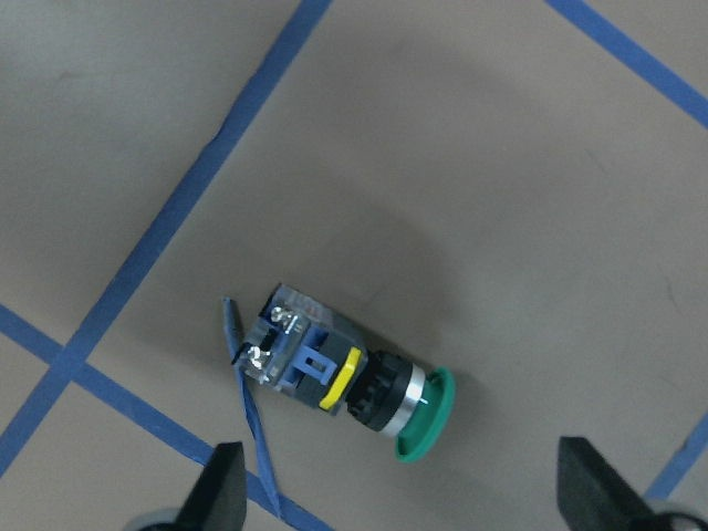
<question>Next, the distance between point (687, 360) and point (58, 370).
A: 5.9 cm
B: 26.9 cm
C: 2.8 cm
D: 12.6 cm</question>
<answer>B</answer>
<question>Estimate how far from the lens point (58, 370) is.
A: 193.7 cm
B: 44.4 cm
C: 21.3 cm
D: 92.7 cm</question>
<answer>C</answer>
<question>Please determine how far apart point (114, 103) and point (252, 256) are.
A: 14.3 cm
B: 8.2 cm
C: 43.2 cm
D: 24.8 cm</question>
<answer>B</answer>
<question>Kindly provide the distance between point (470, 201) and point (690, 118).
A: 10.1 cm
B: 16.7 cm</question>
<answer>A</answer>
